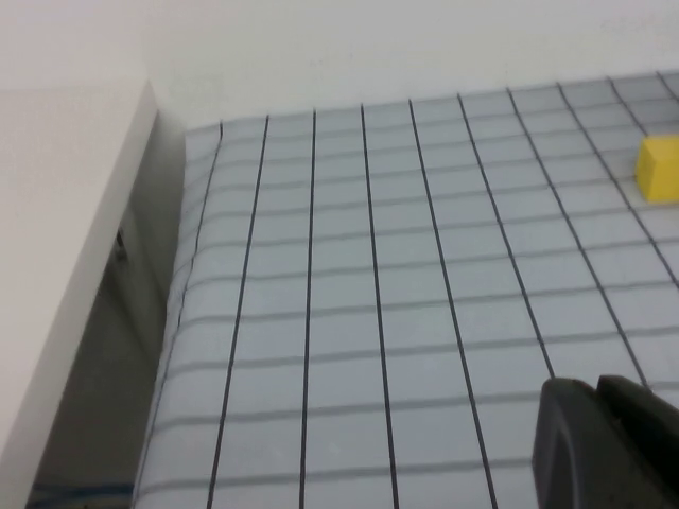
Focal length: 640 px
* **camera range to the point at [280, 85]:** 28.2 in.
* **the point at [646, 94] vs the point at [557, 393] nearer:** The point at [557, 393].
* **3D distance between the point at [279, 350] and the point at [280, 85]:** 14.5 in.
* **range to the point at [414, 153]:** 25.1 in.
